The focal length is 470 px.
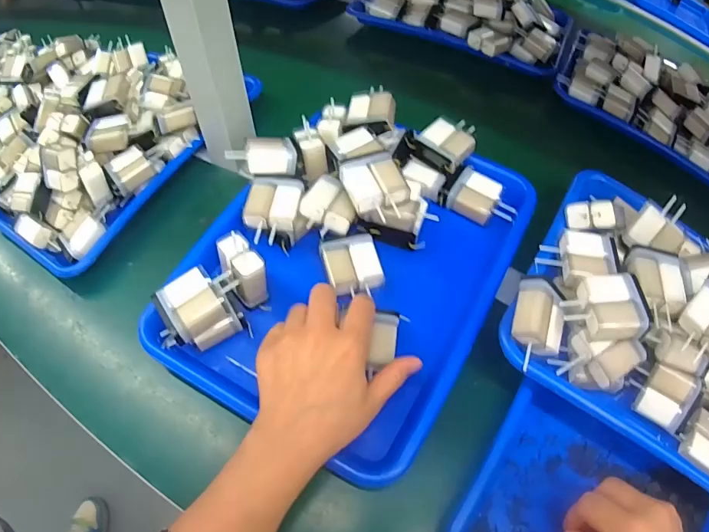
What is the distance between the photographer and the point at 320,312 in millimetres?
329

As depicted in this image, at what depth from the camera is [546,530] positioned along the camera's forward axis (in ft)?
0.985

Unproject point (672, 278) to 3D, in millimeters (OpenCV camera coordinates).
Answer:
(252, 0, 313)

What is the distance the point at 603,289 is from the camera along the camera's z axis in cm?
30.6

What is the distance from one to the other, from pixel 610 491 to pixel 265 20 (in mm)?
867

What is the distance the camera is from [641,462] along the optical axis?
328 millimetres

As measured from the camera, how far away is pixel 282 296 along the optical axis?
1.318ft

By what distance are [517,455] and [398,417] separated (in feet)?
0.335

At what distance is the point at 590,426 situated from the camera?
0.346 m

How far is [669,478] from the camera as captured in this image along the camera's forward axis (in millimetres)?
316

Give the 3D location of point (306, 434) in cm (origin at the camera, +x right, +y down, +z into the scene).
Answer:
(-3.0, 10.3, 27.7)

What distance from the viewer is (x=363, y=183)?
0.391 metres

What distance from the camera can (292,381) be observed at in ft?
0.963

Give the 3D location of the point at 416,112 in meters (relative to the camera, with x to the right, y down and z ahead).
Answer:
(0.101, -0.257, 0.749)
